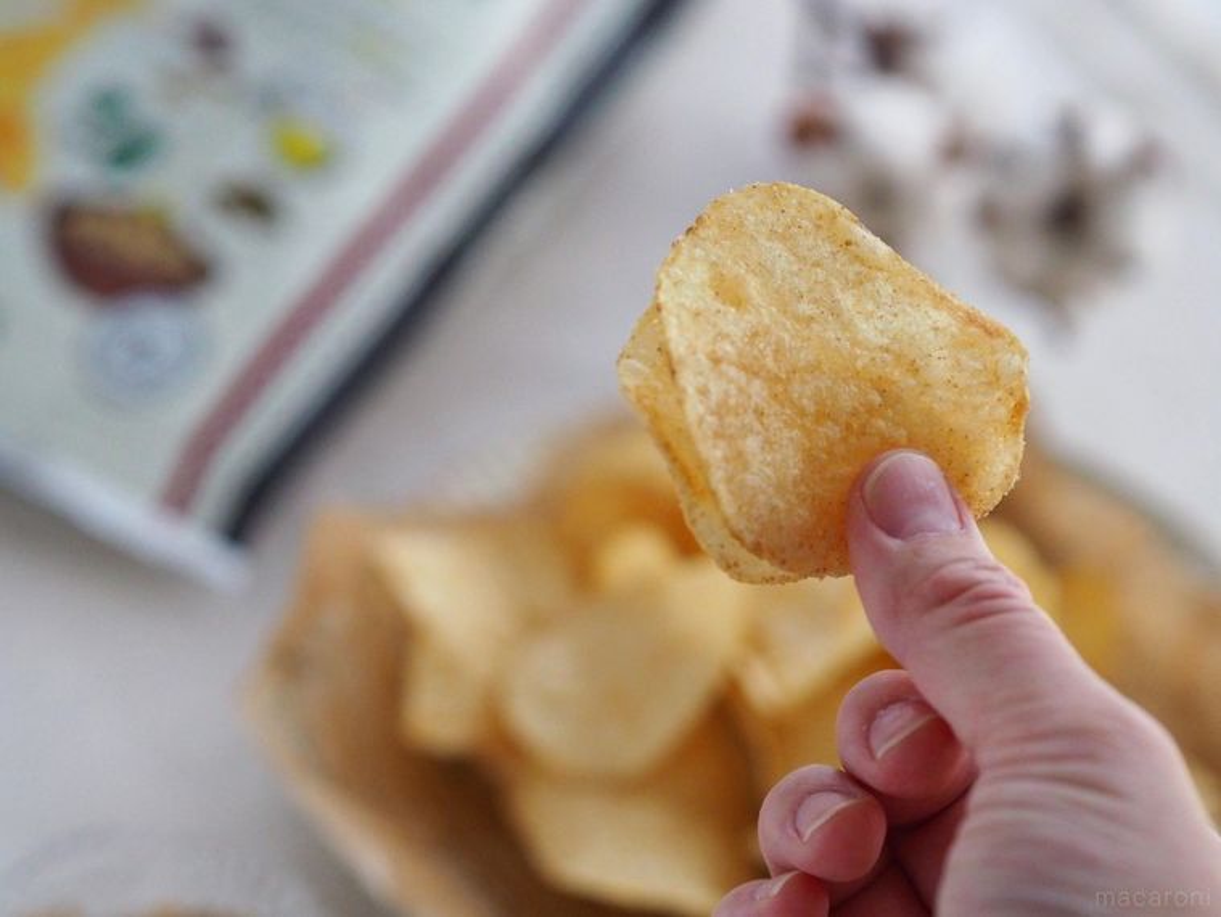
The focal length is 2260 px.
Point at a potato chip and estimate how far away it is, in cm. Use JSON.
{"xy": [813, 380], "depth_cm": 29.8}
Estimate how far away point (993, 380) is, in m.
0.30
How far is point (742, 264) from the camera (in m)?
0.30
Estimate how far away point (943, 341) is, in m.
0.30
